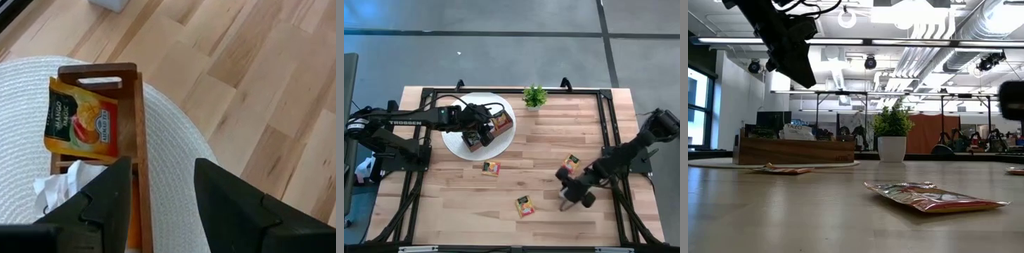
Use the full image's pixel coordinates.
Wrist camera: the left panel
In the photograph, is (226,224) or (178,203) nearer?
(226,224)

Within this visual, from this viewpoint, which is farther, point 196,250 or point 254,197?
point 196,250

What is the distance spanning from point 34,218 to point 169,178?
0.14m

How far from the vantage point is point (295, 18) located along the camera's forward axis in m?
0.37

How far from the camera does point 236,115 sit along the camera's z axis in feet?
1.00

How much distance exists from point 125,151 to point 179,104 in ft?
0.27

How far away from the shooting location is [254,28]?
0.35 metres

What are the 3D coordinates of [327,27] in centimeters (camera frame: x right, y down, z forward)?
(20.2, -12.6, 36.5)

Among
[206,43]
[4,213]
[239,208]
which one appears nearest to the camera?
[239,208]

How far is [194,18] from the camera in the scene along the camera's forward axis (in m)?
0.35

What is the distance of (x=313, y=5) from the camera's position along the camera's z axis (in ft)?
1.24

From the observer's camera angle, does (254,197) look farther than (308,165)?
No

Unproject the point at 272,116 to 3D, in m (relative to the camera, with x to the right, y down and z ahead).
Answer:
(0.113, -0.011, 0.308)

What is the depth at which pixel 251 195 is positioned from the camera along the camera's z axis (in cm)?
7.6

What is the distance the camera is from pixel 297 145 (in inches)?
11.71

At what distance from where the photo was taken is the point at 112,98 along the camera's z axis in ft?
0.91

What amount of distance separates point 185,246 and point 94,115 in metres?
0.15

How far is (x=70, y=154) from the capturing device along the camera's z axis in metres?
0.22

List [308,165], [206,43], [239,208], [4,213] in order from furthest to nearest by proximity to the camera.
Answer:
1. [206,43]
2. [308,165]
3. [4,213]
4. [239,208]

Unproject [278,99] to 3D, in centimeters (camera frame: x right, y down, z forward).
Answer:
(12.2, -3.1, 31.8)

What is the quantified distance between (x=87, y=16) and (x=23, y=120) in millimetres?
155

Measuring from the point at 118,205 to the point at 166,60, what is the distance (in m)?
0.27

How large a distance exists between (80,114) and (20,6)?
0.20 meters
